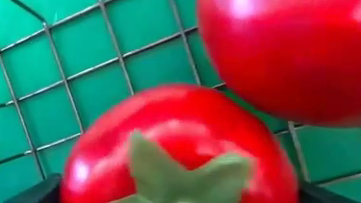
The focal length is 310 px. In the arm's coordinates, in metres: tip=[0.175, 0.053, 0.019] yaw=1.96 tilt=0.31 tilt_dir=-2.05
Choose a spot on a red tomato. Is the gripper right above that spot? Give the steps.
Red tomato: pixel (181, 188)
Spot straight below the gripper: (173, 187)
Offset right in the image: about 0.006 m
Offset up in the image: about 0.008 m
Image right, in the arm's axes = (cos(yaw), sin(yaw)) = (cos(1.96), sin(1.96)) = (-0.379, 0.925)
Image up, in the arm's axes = (-sin(yaw), cos(yaw)) = (-0.925, -0.379)
Move = offset right * image right + offset up * image up = 0.006 * (-0.379, 0.925) + 0.008 * (-0.925, -0.379) = (-0.010, 0.003) m
New position = tip + move = (0.175, 0.053) + (-0.010, 0.003) = (0.165, 0.056) m
Length of the move = sqrt((-0.010)^2 + 0.003^2) = 0.010 m
Lined up (within 0.02 m)? 0.010 < 0.02, so yes
